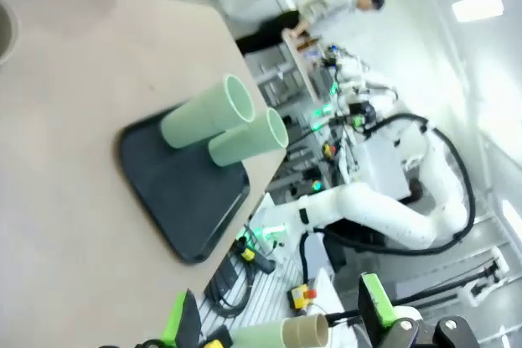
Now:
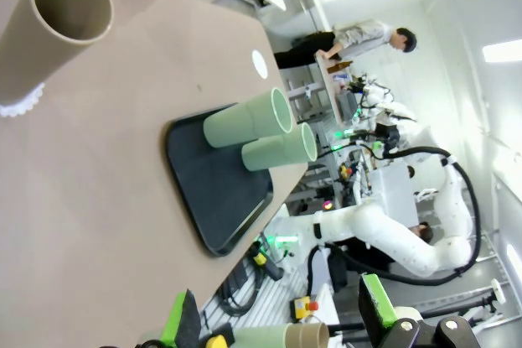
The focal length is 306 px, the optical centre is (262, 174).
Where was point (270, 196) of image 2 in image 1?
[246, 189]
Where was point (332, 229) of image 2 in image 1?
[319, 213]
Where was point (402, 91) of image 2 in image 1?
[377, 59]
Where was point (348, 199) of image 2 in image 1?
[338, 177]
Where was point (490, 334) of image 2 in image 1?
[496, 295]
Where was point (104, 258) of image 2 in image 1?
[68, 287]
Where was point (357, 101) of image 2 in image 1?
[332, 77]
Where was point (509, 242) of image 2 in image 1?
[505, 199]
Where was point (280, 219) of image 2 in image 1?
[264, 209]
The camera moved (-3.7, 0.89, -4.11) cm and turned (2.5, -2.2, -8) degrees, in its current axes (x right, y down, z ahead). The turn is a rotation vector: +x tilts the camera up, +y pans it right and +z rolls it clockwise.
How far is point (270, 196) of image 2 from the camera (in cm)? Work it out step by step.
In image 1: (246, 189)
Lens distortion: small
With the camera's turn undone = (246, 189) rotated by (-2.5, 2.2, 8) degrees = (255, 201)
Shift in x = 255 − 270 = -15 px
Pixels from centre = 255 − 262 = -7 px
Depth = (focal length × move right − pixels from centre × move ahead) / shift = (306 × (-3.7) − (-7) × (-4.11)) / (-15) = (-1132.2 − 28.77) / (-15) = -1160.97 / (-15) = 77.4 cm
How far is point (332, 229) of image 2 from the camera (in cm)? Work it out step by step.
In image 1: (319, 213)
Lens distortion: small
With the camera's turn undone = (319, 213) rotated by (-2.5, 2.2, 8) degrees = (325, 235)
Shift in x = 325 − 332 = -7 px, too small to triangulate
Depth by eye ≈ 101.4 cm
